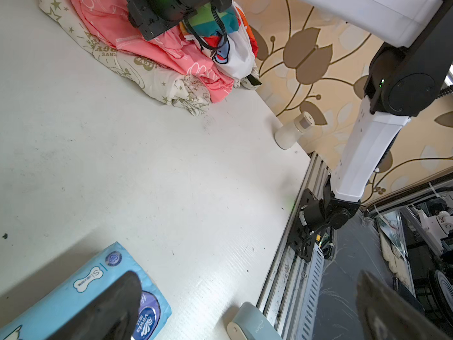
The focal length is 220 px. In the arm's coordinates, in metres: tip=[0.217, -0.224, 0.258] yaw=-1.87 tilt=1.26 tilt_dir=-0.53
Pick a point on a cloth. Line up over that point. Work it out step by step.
Cloth: pixel (177, 89)
Spot straight below the gripper: (117, 333)
Offset right in the picture ~ -0.035 m (as if seen from straight overhead; perspective puts the point's pixel right of the landing spot)
Offset up in the picture ~ 0.337 m
Picture right, in the arm's axes = (cos(yaw), sin(yaw)) = (cos(-1.87), sin(-1.87)) = (-0.295, -0.956)
Picture up, in the arm's axes = (-sin(yaw), cos(yaw)) = (0.956, -0.295)
Move = offset right * picture right + offset up * picture up = -0.035 * (-0.295, -0.956) + 0.337 * (0.956, -0.295) = (0.332, -0.066) m
Goal = tip + move = (0.217, -0.224) + (0.332, -0.066) = (0.549, -0.290) m
Length of the move = sqrt(0.332**2 + (-0.066)**2) = 0.338 m
Already lined up (within 0.02 m)? 0.338 >= 0.02, so no
